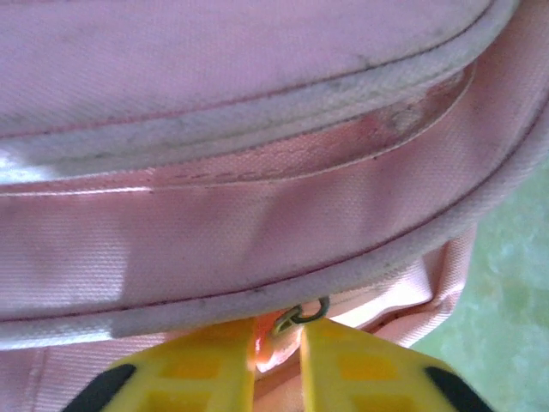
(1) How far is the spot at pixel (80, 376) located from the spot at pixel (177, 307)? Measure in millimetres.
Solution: 43 millimetres.
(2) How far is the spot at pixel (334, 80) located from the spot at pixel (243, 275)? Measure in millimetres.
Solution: 44 millimetres.
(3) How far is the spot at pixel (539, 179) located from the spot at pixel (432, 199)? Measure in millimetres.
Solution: 387 millimetres.
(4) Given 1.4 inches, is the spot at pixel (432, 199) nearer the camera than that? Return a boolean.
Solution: False
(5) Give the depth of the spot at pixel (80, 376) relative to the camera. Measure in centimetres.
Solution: 9 centimetres.
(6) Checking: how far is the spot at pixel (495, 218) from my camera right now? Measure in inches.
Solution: 13 inches.
